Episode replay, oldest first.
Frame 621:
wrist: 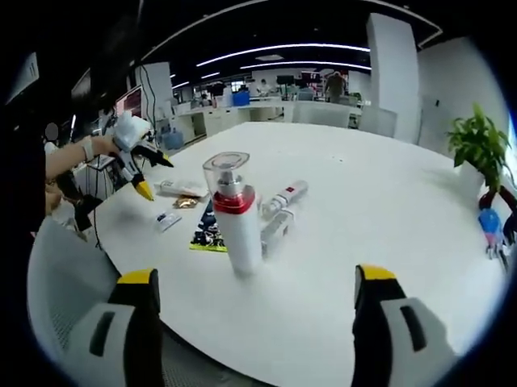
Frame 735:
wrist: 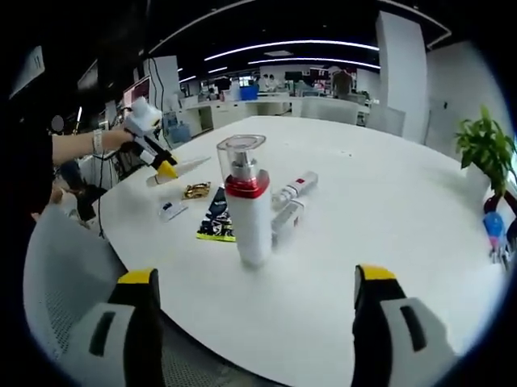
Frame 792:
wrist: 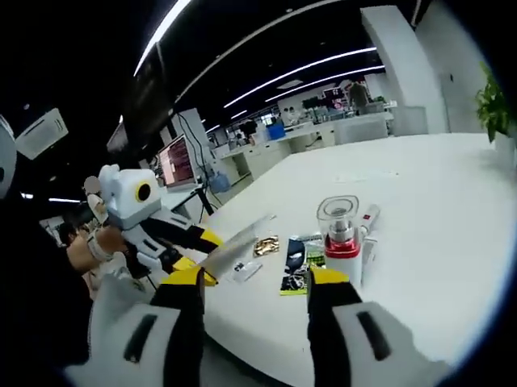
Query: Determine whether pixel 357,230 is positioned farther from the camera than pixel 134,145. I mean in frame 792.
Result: No.
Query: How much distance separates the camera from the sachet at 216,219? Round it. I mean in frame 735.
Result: 30 cm.
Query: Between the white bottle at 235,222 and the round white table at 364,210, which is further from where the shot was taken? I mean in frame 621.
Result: The round white table.
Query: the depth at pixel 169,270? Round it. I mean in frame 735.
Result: 21 cm.
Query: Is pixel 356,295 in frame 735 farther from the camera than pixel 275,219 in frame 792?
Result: No.
